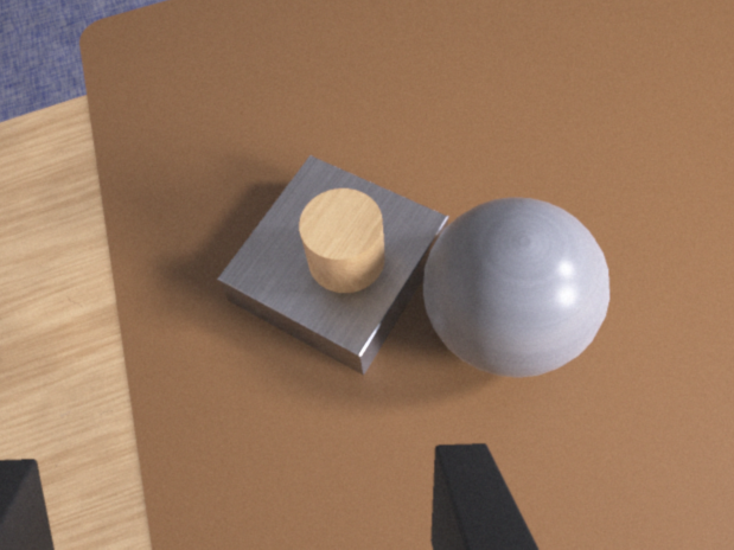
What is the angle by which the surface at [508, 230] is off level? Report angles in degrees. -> 11
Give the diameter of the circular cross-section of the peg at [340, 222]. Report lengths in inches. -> 1.2
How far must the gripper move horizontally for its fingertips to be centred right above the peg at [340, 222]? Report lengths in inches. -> 5.0
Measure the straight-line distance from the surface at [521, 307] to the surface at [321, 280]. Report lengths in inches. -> 3.3
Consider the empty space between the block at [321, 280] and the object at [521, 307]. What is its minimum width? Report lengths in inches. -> 0.3
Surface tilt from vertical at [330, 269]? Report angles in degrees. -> 0
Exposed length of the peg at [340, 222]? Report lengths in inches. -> 1.1
